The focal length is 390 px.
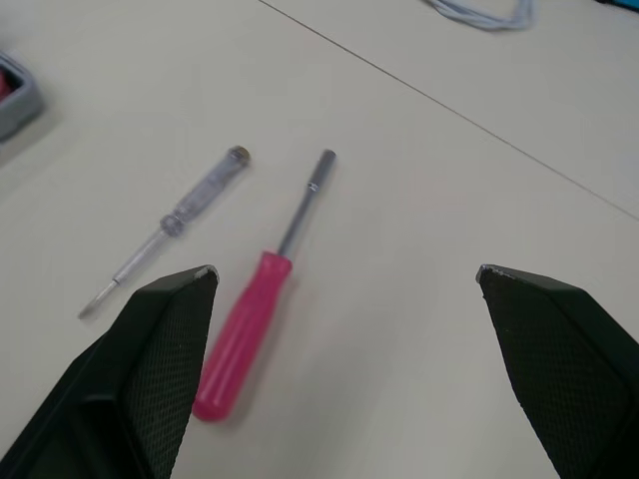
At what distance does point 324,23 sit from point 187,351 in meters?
0.318

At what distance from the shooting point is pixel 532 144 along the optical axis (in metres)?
0.299

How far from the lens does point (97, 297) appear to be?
7.68 inches

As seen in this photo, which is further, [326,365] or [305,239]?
[305,239]

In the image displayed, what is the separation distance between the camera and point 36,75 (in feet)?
0.798

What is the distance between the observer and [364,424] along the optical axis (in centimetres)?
18.0

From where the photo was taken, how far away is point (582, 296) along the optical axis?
0.072 metres

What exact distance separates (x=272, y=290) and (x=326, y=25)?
238mm

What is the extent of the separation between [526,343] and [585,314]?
16mm

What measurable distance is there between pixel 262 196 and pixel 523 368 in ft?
0.595

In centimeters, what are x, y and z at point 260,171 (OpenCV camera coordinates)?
(-3.8, -4.3, 24.4)

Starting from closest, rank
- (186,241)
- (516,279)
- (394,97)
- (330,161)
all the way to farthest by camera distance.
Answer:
1. (516,279)
2. (186,241)
3. (330,161)
4. (394,97)

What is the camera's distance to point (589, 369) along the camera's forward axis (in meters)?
0.062

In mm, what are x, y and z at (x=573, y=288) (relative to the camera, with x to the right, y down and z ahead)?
(49, 9, 74)

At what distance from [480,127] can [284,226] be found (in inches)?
7.07

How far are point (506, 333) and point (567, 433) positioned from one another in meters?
0.025

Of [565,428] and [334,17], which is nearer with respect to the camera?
[565,428]

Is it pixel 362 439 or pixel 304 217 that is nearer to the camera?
pixel 362 439

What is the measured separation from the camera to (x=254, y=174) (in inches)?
9.53

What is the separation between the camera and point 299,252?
0.222m

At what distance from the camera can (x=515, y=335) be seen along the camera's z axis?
0.085 m

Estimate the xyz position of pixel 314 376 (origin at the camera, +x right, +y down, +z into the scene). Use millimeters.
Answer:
(-3, 67, 190)

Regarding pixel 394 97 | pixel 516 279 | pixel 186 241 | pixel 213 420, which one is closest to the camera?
pixel 516 279
